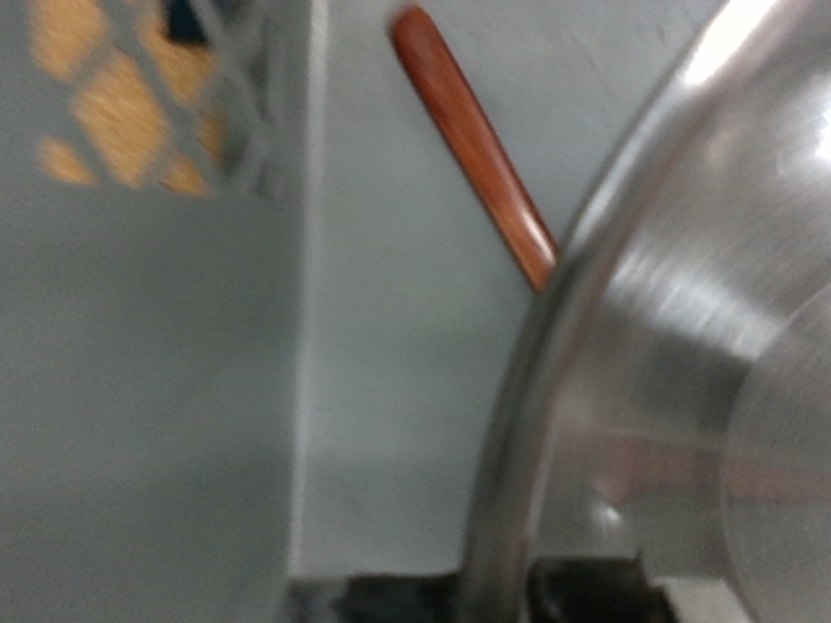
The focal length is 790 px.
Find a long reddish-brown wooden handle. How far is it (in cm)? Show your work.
Position in the image: (429, 61)
Opposite edges: (457, 157), (495, 135)
Apparent span = √((495 − 457)² + (157 − 135)²) = 44 px
True span ≈ 1.1 cm
Depth = focal length × true span ÷ apparent span = 790 × 1.1 ÷ 44 = 19.8 cm
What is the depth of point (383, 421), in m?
0.225
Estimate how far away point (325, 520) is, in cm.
23.5
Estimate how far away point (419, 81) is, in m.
0.202
